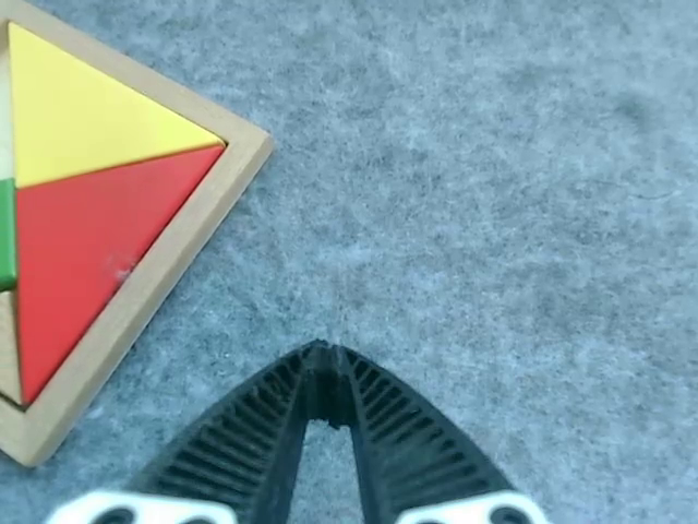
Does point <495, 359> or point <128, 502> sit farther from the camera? point <495, 359>
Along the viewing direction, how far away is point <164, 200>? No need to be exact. approx. 0.16 m
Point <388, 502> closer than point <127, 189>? yes
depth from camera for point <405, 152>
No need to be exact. approx. 0.17 m
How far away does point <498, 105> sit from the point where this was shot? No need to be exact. approx. 0.17 m
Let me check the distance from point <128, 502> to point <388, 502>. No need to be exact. approx. 0.04 m
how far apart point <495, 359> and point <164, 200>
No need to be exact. approx. 0.11 m
